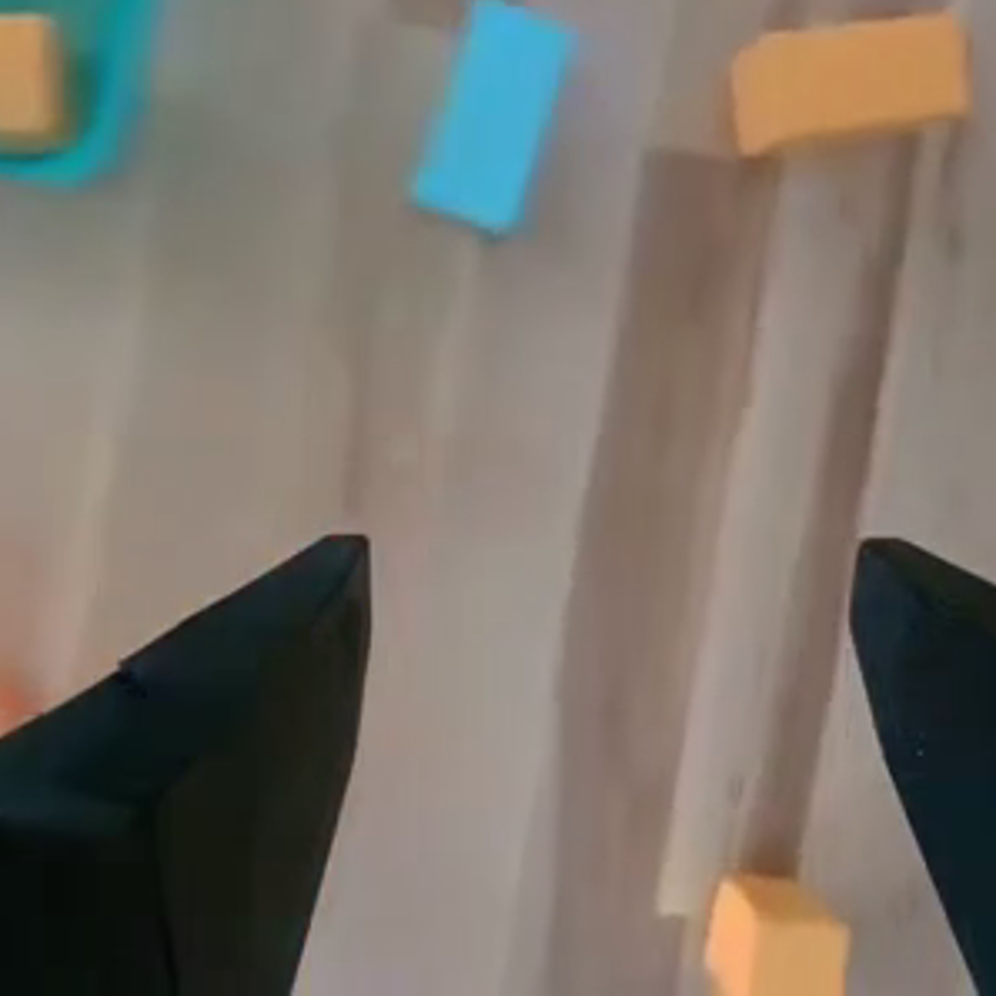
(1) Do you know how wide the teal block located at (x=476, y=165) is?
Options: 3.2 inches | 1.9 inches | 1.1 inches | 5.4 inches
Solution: 1.1 inches
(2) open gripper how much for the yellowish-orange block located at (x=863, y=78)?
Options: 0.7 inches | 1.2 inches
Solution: 1.2 inches
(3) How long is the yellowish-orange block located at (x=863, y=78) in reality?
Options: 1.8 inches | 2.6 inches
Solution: 2.6 inches
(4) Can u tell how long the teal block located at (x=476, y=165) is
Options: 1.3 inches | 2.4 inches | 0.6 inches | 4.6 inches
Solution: 2.4 inches
